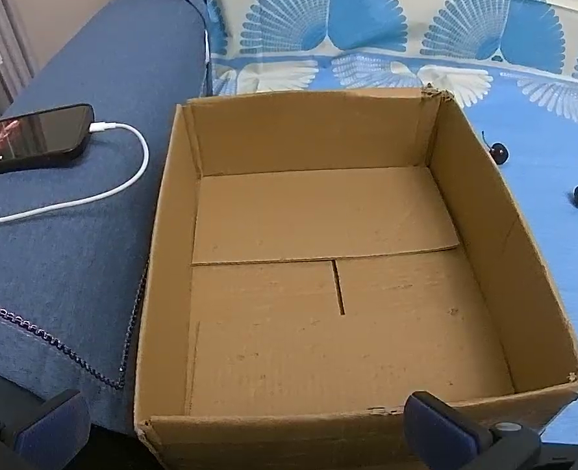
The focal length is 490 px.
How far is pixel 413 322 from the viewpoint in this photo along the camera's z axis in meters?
0.411

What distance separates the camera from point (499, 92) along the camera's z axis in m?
0.714

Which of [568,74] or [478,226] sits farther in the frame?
[568,74]

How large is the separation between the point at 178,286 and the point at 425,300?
0.220 m

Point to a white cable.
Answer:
(56,207)

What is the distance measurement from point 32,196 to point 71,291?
0.089m

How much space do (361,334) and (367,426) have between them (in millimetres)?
155

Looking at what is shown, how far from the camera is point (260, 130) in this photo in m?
0.514

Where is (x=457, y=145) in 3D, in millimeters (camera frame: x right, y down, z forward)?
(173, -93, 469)

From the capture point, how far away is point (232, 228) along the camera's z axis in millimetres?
493

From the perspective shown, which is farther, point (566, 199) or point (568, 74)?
point (568, 74)

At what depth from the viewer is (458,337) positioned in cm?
39.7

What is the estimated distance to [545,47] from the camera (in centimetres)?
72.8

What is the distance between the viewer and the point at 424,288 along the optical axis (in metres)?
0.436

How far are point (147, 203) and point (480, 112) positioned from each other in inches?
20.29

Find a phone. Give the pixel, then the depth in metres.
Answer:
[10,145], 0.374 metres

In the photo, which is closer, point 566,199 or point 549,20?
point 566,199

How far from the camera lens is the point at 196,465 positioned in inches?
11.16

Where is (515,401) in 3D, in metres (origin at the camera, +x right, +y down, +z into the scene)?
(0.139, 0.096, 0.255)

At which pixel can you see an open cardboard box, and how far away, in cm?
[348, 299], 43.4 cm
